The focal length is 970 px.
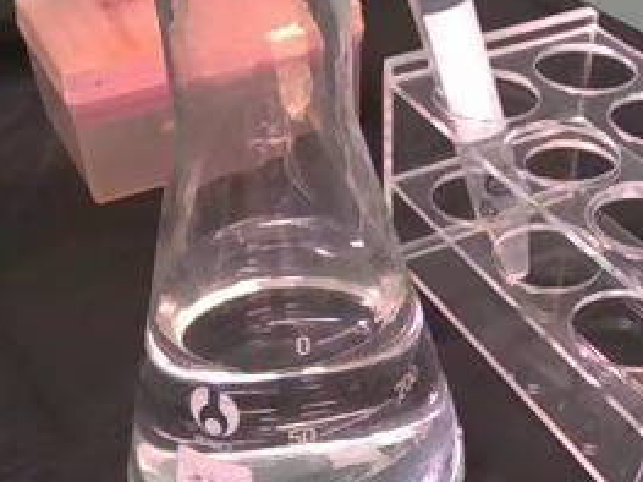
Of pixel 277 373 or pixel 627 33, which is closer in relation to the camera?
pixel 277 373

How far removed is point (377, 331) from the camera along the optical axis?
19.9 centimetres

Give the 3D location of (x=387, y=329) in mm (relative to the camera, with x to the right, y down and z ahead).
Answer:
(14, 19, 201)

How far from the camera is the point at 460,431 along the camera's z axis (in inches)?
9.46

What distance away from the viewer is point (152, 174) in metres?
0.364

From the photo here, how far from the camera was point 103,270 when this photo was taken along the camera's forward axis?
32.8 centimetres

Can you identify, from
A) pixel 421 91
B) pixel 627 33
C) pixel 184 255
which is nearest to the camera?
pixel 184 255

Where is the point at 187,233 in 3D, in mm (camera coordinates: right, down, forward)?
(-26, -1, 189)

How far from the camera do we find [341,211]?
7.42 inches

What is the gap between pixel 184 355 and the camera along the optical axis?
198mm

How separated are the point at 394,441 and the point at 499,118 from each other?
107 mm

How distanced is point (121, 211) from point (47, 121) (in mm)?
80

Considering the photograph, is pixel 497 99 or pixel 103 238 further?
pixel 103 238

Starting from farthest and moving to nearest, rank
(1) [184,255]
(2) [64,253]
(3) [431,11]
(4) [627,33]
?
(4) [627,33] > (2) [64,253] > (3) [431,11] > (1) [184,255]

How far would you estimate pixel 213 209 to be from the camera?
183 millimetres

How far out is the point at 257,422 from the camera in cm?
19.8

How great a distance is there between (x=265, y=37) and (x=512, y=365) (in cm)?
15.4

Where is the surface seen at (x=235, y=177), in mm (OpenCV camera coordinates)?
(-16, -12, 178)

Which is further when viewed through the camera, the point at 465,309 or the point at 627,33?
the point at 627,33

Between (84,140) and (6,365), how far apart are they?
9.1 cm

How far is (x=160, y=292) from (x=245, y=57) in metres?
0.062

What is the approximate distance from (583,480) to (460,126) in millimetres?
101

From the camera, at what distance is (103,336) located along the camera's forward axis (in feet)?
0.990
